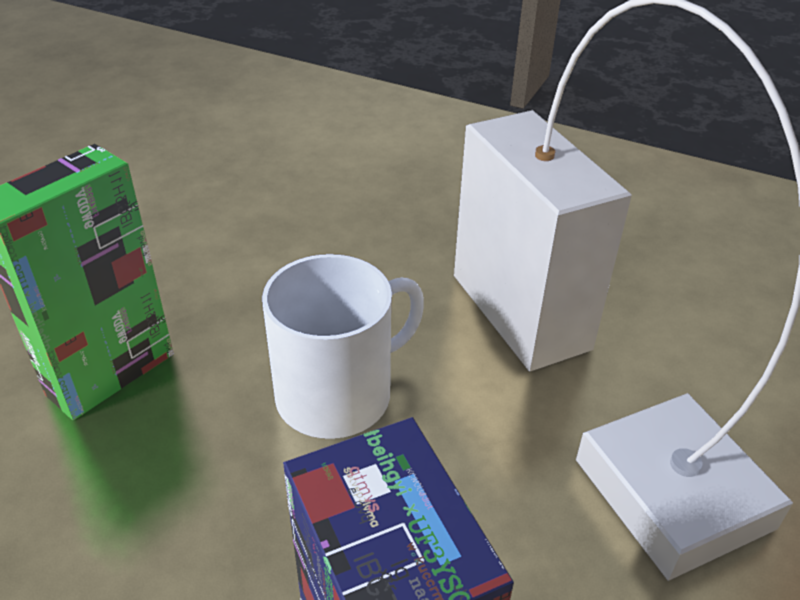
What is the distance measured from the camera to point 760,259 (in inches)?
29.44

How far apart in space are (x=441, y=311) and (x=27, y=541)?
13.95 inches

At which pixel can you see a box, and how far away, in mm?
(81, 278), 537 mm

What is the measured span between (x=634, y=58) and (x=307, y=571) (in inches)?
115.10

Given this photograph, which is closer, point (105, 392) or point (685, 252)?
point (105, 392)

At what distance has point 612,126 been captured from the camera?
2.58m

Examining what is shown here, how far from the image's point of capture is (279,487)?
0.55m

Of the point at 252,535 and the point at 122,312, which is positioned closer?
the point at 252,535

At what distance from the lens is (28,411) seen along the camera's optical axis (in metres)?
0.60

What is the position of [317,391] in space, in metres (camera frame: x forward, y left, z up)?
(0.549, 0.056, -0.062)

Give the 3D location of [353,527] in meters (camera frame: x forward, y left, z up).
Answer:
(0.330, 0.019, -0.093)

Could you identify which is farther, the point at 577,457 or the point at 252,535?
the point at 577,457

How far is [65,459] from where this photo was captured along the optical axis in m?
0.56

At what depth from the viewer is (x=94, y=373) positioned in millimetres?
585

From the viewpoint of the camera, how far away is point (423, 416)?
0.60 metres

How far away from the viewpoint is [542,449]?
1.895 feet

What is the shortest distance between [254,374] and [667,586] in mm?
330

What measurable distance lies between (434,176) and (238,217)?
209 millimetres
